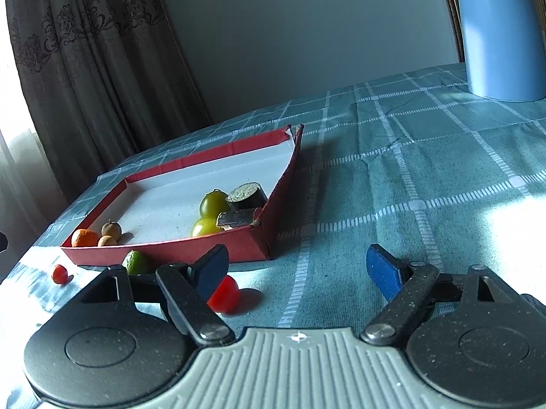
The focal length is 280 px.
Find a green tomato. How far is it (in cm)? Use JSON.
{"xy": [214, 203], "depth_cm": 25.2}
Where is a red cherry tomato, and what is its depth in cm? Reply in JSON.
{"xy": [224, 298], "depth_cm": 16.5}
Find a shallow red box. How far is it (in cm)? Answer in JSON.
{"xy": [155, 203], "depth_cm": 36.3}
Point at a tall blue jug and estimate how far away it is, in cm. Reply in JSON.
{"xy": [504, 52], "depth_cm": 27.9}
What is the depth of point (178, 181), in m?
0.402
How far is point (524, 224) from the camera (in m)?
0.141
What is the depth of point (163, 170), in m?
0.407
